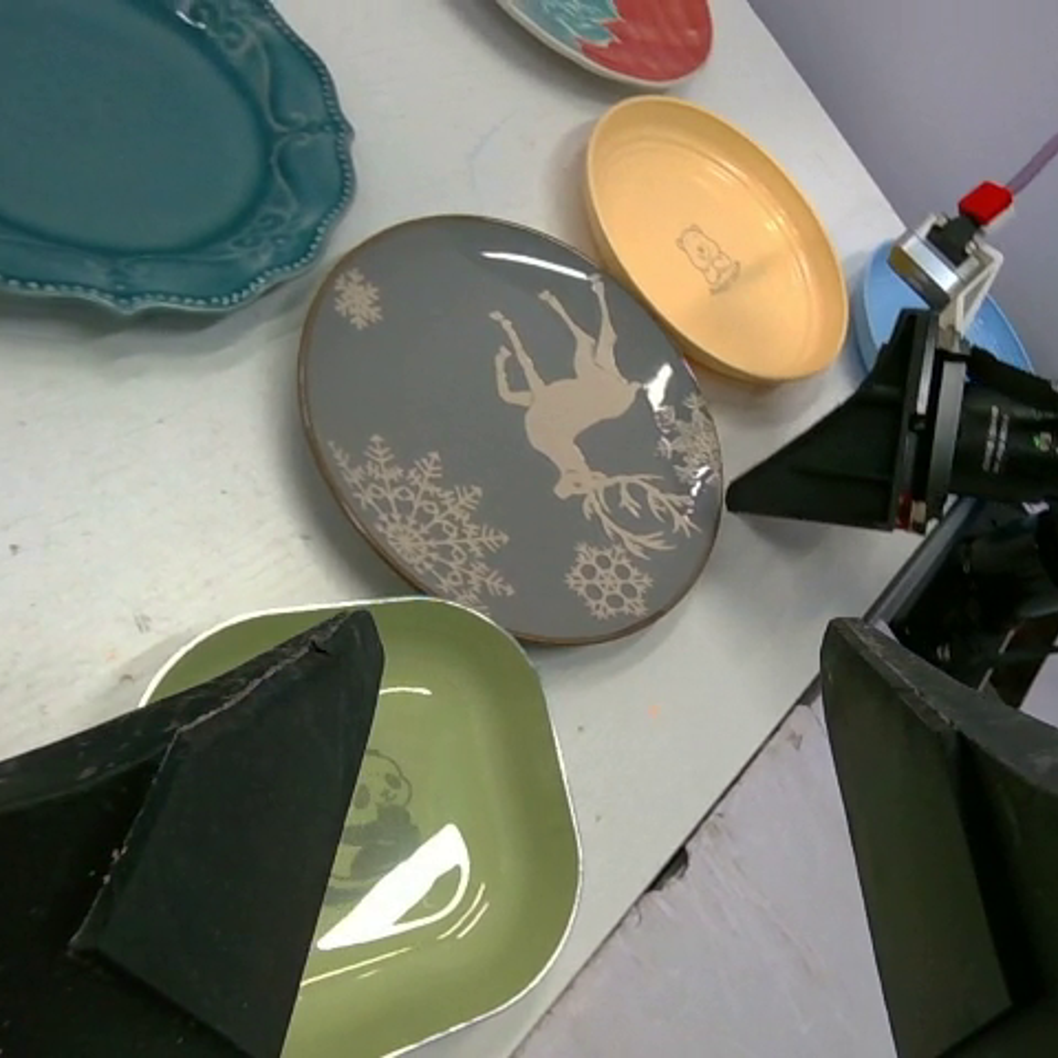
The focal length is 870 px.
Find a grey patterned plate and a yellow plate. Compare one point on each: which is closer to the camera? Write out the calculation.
Grey patterned plate: pixel (508, 424), depth ≈ 40.7 cm
Yellow plate: pixel (704, 225), depth ≈ 54.9 cm
Comparison: 40.7 < 54.9
Closer to the camera: grey patterned plate
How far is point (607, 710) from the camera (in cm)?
39.0
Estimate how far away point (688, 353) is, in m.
0.487
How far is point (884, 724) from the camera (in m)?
0.111
